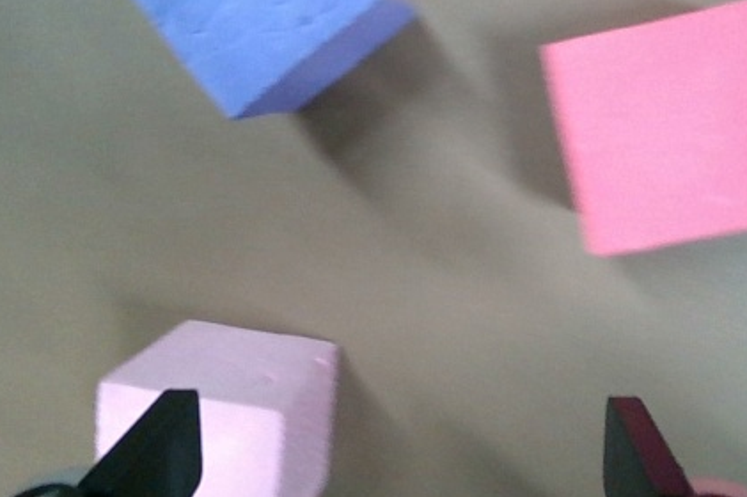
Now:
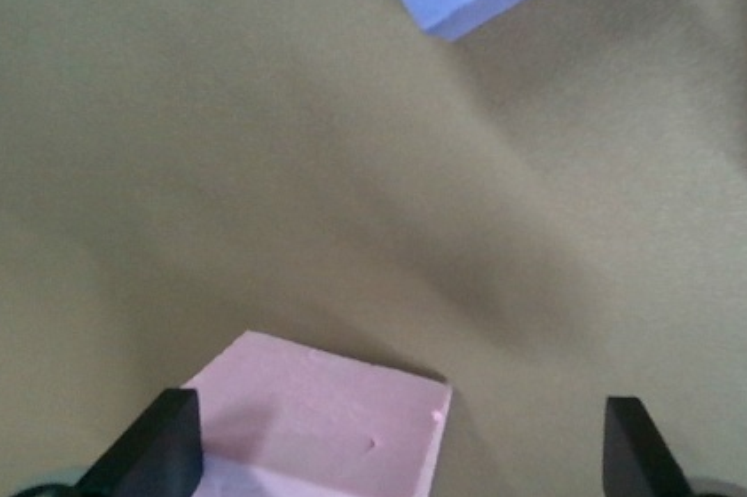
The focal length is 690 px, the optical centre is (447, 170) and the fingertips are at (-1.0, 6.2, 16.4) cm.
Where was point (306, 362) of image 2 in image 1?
[228, 336]
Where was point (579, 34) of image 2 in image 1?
[382, 95]
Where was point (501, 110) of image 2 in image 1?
[335, 155]
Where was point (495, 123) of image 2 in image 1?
[333, 164]
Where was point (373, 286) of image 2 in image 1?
[269, 281]
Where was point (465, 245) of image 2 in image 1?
[326, 249]
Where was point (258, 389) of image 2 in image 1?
[192, 354]
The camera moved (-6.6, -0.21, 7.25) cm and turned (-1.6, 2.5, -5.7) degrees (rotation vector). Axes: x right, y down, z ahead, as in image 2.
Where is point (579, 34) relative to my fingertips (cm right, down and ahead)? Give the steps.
In image 1: (382, 95)
Lens distortion: small
Without the rotation = (382, 95) rotated by (1.6, -2.5, 5.7) degrees = (360, 67)
Shift in x = 360 - 579 = -219 px
Pixels from centre = 360 - 447 = -87 px
Depth = (focal length × move right - pixels from centre × move ahead) / shift = (690 × (-6.6) - (-87) × 7.25) / (-219) = (-4554 - (-630.75)) / (-219) = -3923.25 / (-219) = 17.9 cm
Right of the camera = (x - centre x) × depth / focal length = (579 - 447) × 17.9 / 690 = 3.4 cm
Down from the camera = (y - centre y) × depth / focal length = (34 - 170) × 17.9 / 690 = -3.5 cm
Offset = (right, down, depth) - fingertips = (3.4, -3.5, 17.9) - (-1.0, 6.2, 16.4) = (4.4, -9.7, 1.5) cm
Between the fingers? no
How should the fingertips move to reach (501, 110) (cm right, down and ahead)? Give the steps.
In image 1: (335, 155)
Lens distortion: small
Without the rotation = (335, 155) rotated by (1.6, -2.5, 5.7) degrees = (307, 123)
Shift in x = 307 - 501 = -194 px
Pixels from centre = 307 - 447 = -140 px
Depth = (focal length × move right - pixels from centre × move ahead) / shift = (690 × (-6.6) - (-140) × 7.25) / (-194) = (-4554 - (-1015)) / (-194) = -3539 / (-194) = 18.2 cm
Right of the camera = (x - centre x) × depth / focal length = (501 - 447) × 18.2 / 690 = 1.4 cm
Down from the camera = (y - centre y) × depth / focal length = (110 - 170) × 18.2 / 690 = -1.6 cm
Offset = (right, down, depth) - fingertips = (1.4, -1.6, 18.2) - (-1.0, 6.2, 16.4) = (2.4, -7.8, 1.8) cm
Between the fingers? no
